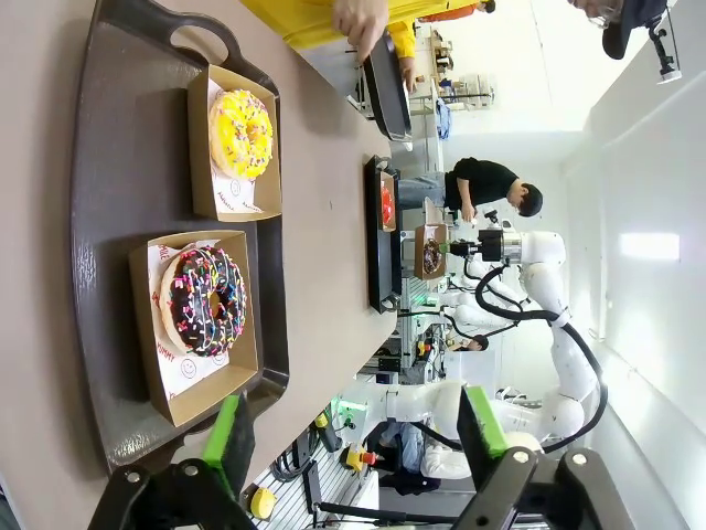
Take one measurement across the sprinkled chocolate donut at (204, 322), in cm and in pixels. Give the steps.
Actual span ≈ 8.8 cm
Edge pixels: (191, 249), (215, 354)
Span in pixels = √((215 - 191)² + (354 - 249)²) = 108 px
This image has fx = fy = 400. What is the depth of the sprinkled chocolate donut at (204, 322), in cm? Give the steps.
Distance = focal length · actual span / span in pixels = 400 · 8.8 / 108 = 32.6 cm
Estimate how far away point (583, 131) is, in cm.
390.0
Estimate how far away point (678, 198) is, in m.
2.063
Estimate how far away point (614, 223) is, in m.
3.202
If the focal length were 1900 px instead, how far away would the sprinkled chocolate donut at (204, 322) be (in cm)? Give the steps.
Distance = focal length · actual span / span in pixels = 1900 · 8.8 / 108 = 154.8 cm
